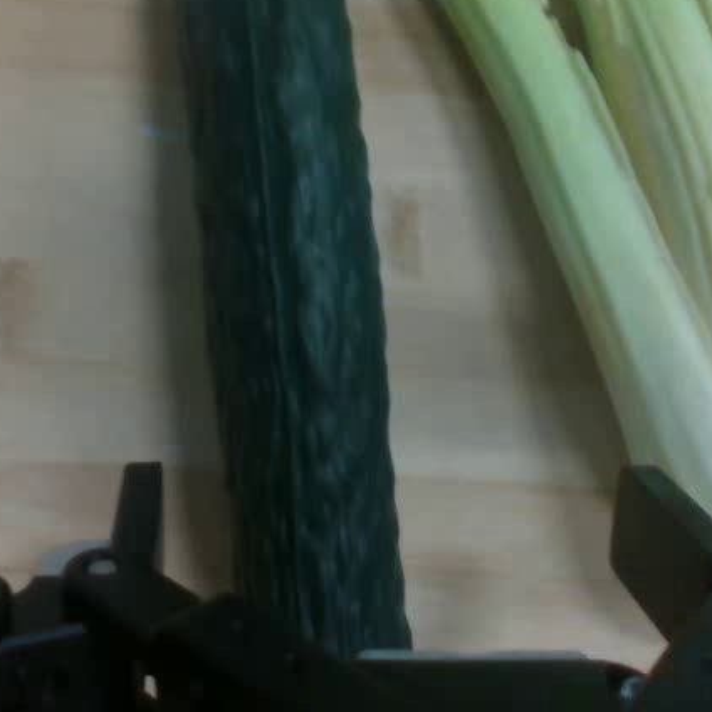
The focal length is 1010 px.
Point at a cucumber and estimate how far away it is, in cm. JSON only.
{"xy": [289, 242], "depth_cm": 21.1}
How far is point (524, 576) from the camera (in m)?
0.233
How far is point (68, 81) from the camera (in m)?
0.253
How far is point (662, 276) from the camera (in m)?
0.219
